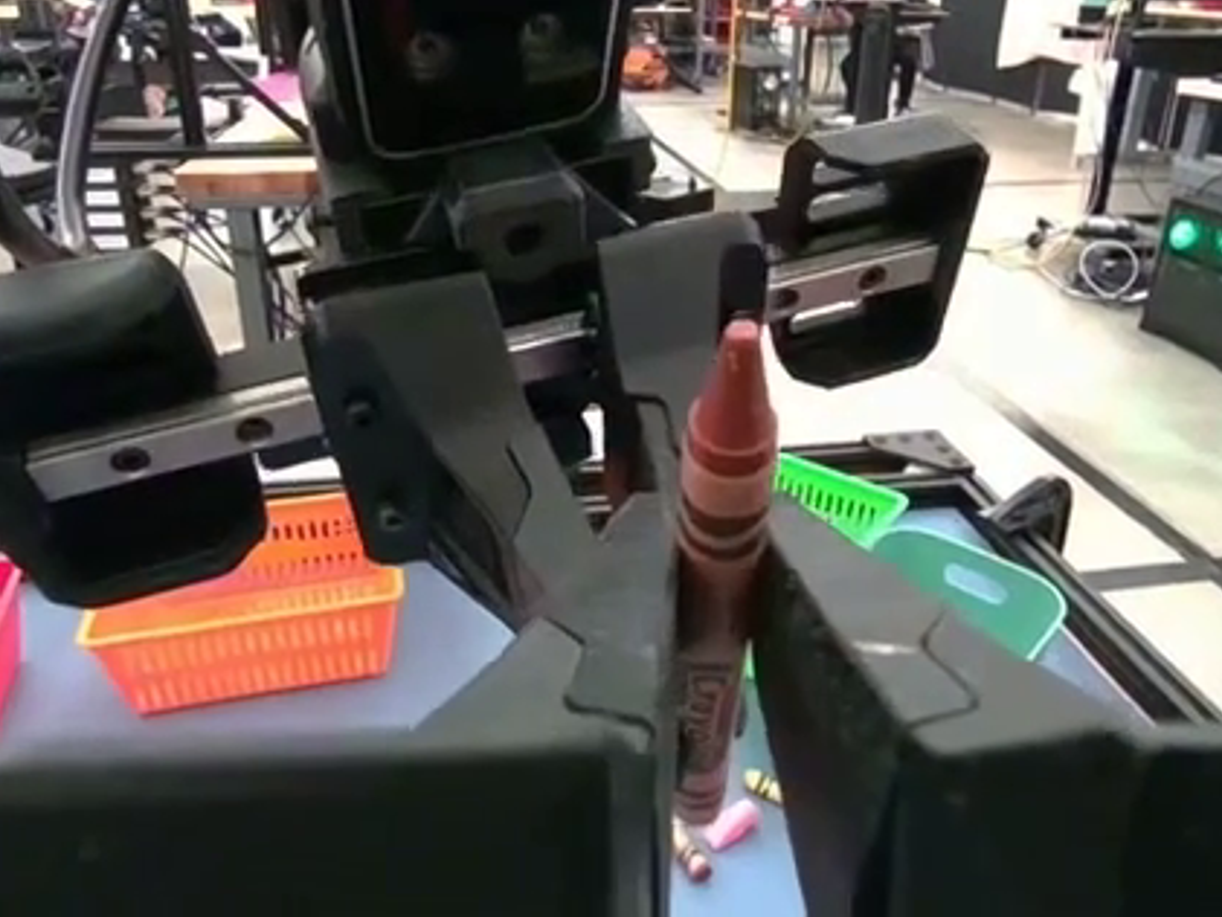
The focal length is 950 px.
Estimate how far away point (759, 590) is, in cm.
9.1
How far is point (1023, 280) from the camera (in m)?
3.918
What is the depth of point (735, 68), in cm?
492.4
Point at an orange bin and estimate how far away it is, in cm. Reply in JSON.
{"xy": [280, 628], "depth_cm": 47.0}
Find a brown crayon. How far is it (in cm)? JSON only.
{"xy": [730, 439], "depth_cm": 8.0}
